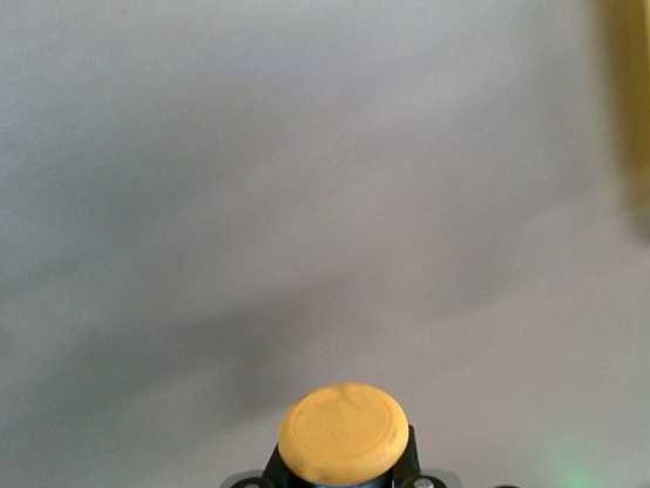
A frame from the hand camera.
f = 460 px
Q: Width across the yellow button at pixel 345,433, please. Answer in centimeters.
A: 3.8 centimeters
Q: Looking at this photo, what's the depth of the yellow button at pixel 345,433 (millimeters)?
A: 130 millimeters
